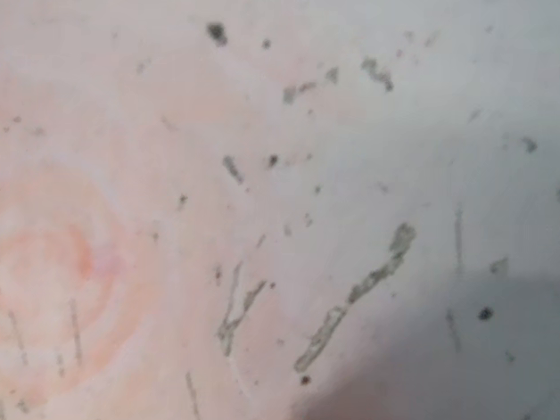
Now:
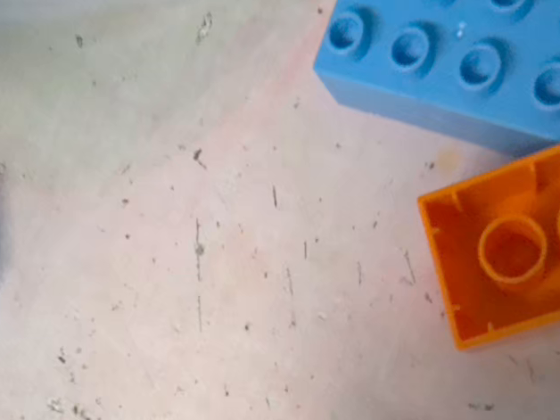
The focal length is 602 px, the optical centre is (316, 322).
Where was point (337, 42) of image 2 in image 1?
out of view
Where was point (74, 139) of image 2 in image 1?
out of view
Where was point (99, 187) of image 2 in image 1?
out of view
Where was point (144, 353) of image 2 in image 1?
out of view
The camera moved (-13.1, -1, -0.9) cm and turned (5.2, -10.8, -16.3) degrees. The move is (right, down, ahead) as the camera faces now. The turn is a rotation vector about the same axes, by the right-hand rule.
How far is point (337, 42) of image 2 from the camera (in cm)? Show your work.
In image 1: out of view, so can't triangulate
Estimated depth ≈ 14.3 cm
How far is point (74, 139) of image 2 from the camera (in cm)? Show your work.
In image 1: out of view, so can't triangulate
Estimated depth ≈ 19.7 cm
